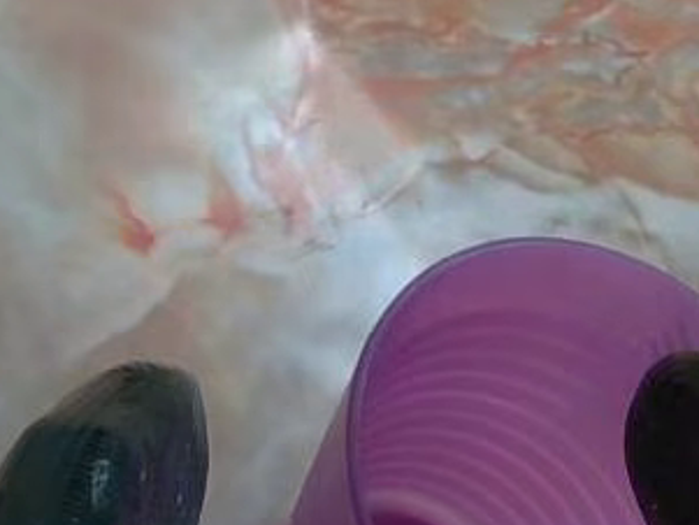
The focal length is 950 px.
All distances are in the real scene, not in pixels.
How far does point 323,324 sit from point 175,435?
0.446 ft

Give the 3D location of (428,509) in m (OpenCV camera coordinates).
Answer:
(0.017, 0.054, 0.202)

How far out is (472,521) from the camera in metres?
0.202

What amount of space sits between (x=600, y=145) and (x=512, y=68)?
3.7 centimetres

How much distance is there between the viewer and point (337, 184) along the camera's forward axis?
9.95 inches

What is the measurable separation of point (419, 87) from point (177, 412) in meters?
0.207

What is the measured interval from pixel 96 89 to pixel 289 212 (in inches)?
2.31

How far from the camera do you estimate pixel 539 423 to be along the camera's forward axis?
0.555 ft

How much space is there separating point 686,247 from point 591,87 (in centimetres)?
6.5

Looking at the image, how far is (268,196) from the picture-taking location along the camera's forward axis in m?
0.243

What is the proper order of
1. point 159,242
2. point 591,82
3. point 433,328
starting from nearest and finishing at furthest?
point 433,328 < point 159,242 < point 591,82

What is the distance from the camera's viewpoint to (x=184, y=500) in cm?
9.9

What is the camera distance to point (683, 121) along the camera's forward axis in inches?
12.67

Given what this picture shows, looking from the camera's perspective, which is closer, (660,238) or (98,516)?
(98,516)

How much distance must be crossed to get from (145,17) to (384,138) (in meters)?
0.074

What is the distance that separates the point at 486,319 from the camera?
147mm

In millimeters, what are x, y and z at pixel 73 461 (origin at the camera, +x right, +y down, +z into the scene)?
(-21, 15, 71)

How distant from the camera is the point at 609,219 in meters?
0.280

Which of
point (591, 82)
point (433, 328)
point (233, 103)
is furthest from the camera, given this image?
point (591, 82)

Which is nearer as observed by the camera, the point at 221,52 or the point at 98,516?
the point at 98,516

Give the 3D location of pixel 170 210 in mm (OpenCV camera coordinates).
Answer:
(-43, -12, 230)

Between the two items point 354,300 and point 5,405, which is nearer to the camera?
point 5,405

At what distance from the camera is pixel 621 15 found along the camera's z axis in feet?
1.133
